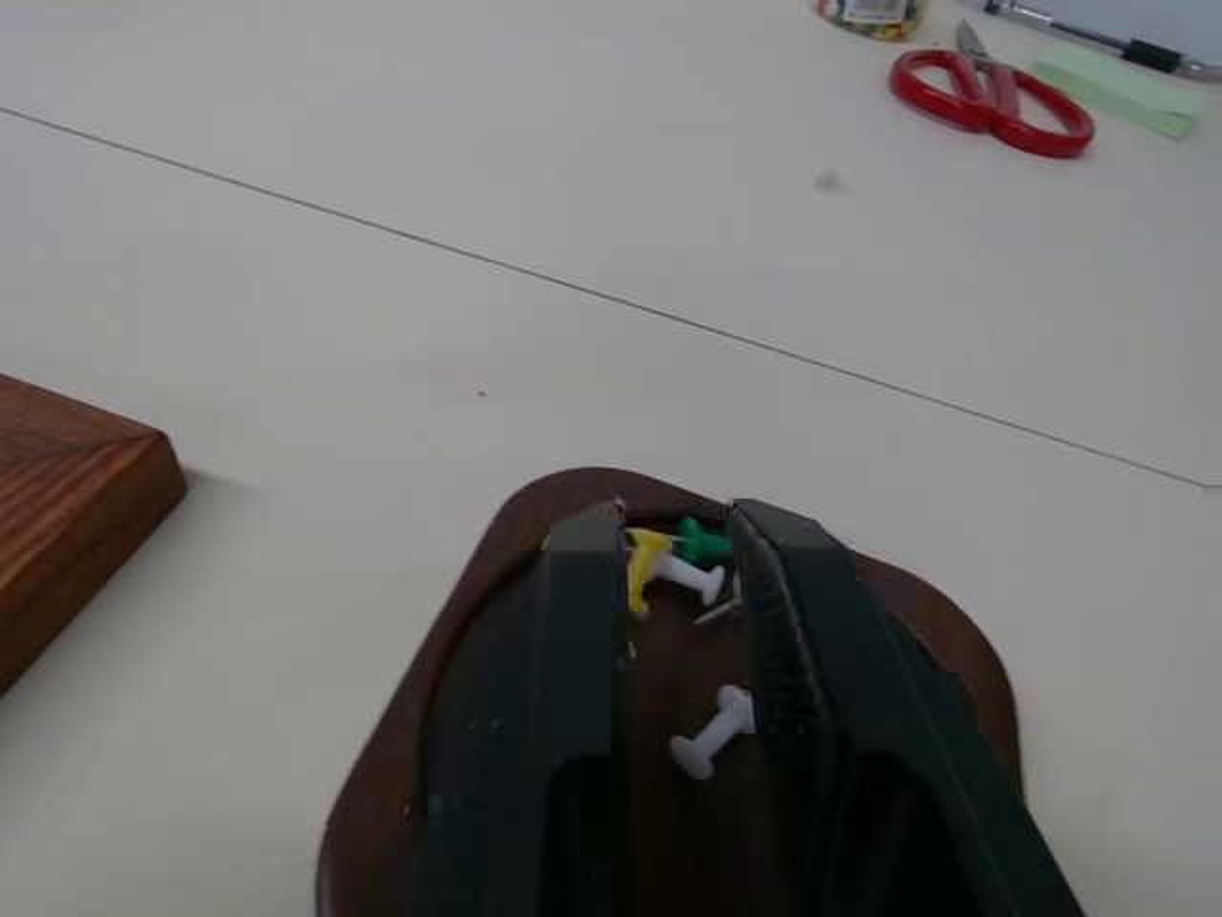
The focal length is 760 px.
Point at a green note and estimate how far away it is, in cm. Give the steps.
Location: (1159, 104)
Edge pixels: (1040, 60), (1197, 116)
Apparent span = sqrt((1197 - 1040)^2 + (116 - 60)^2) = 167 px
Real span ≈ 8.1 cm
Distance = focal length * real span / apparent span = 760 * 8.1 / 167 = 36.9 cm
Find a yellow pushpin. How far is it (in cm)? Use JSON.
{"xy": [652, 545], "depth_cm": 13.5}
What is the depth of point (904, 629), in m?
0.071
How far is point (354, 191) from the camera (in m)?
0.212
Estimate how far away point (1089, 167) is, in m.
0.334
